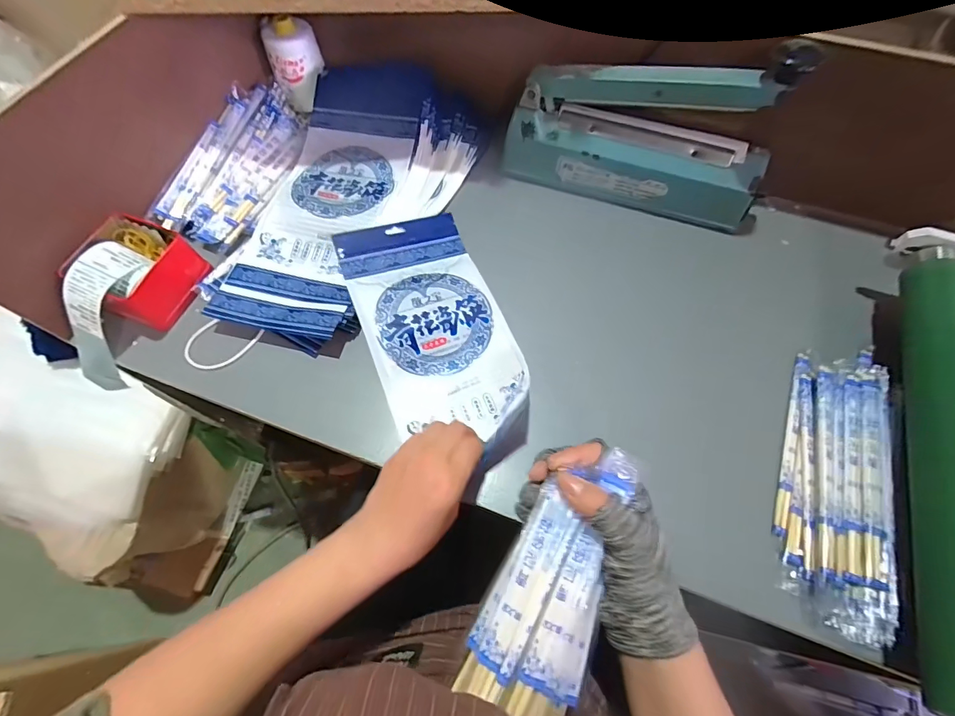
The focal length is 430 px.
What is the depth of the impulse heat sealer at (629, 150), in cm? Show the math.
Edges: (502, 168), (821, 52)
Physical size ≈ 38.9 cm
Size in pixels = √((821 - 502)² + (168 - 52)²) = 339 px
Distance = focal length × physical size / size in pixels = 430 × 38.9 / 339 = 49.3 cm
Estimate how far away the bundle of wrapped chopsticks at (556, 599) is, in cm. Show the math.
Edges: (608, 449), (522, 715)
Physical size ≈ 19.3 cm
Size in pixels = √((608 - 522)² + (715 - 449)²) = 280 px
Distance = focal length × physical size / size in pixels = 430 × 19.3 / 280 = 29.6 cm
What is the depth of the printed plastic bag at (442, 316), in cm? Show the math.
Edges: (407, 220), (488, 447)
Physical size ≈ 26.5 cm
Size in pixels = √((488 - 407)² + (447 - 220)²) = 241 px
Distance = focal length × physical size / size in pixels = 430 × 26.5 / 241 = 47.3 cm
